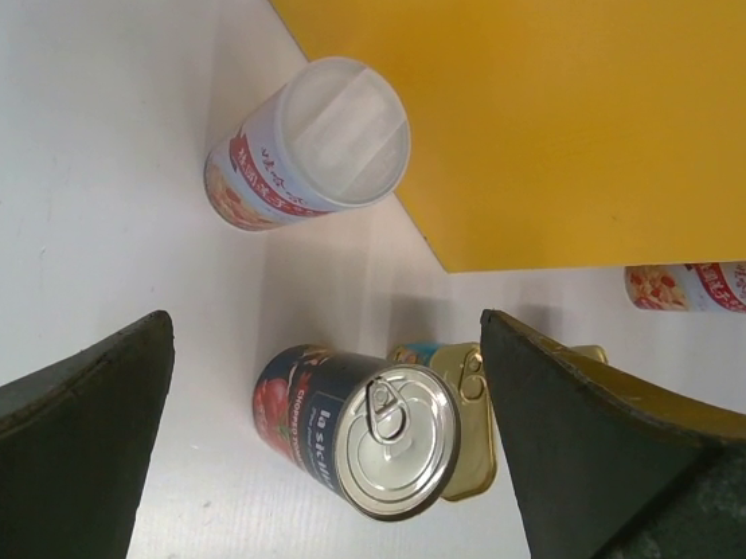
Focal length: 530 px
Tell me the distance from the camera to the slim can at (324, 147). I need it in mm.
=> 221 millimetres
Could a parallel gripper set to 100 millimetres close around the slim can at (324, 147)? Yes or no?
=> Yes
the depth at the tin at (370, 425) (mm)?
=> 244 millimetres
